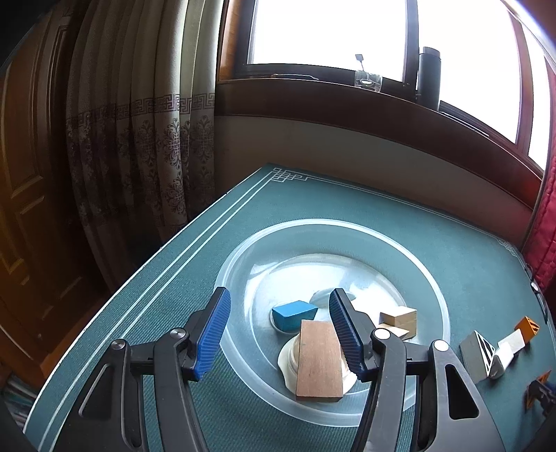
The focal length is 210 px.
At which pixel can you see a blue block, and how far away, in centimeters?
(294, 314), 15.6 centimeters

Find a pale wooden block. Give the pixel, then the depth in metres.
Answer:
[399, 319], 0.163 metres

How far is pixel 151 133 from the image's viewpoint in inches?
19.36

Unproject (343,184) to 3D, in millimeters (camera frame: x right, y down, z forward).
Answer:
(144, -111, 446)

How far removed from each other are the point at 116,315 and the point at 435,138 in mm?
656

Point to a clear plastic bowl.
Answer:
[434, 288]

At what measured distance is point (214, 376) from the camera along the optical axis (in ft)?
0.431

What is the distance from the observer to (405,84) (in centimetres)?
39.4

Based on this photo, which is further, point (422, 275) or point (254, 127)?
point (254, 127)

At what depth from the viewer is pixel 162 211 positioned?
0.628m

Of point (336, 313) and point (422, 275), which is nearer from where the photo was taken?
point (336, 313)

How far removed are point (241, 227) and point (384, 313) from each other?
208 millimetres

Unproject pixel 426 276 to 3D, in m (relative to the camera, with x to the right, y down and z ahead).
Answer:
(0.163, 0.045, 0.189)

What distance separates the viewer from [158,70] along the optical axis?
392 mm

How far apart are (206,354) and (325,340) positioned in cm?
8.3

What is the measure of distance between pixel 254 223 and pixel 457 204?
0.526 m

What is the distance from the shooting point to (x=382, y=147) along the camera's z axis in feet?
1.441

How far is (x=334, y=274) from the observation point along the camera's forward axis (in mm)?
231

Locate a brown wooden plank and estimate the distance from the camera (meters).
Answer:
[320,360], 0.113 meters

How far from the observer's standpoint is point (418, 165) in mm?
421

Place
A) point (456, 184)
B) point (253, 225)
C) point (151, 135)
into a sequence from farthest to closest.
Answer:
point (151, 135), point (456, 184), point (253, 225)
